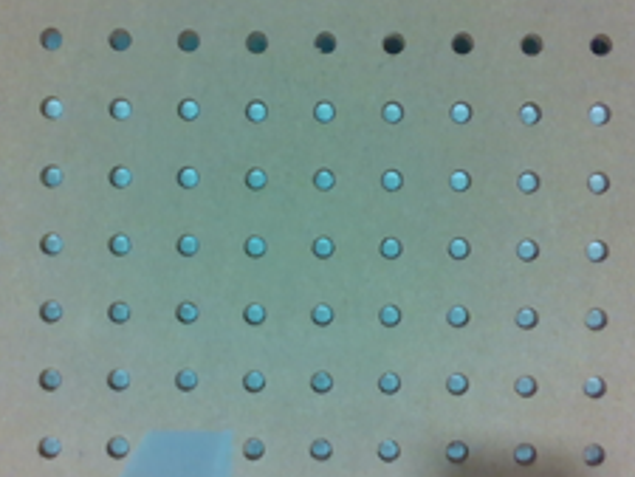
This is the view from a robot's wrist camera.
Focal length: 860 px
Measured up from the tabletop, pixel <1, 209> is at 0.0 centimeters.
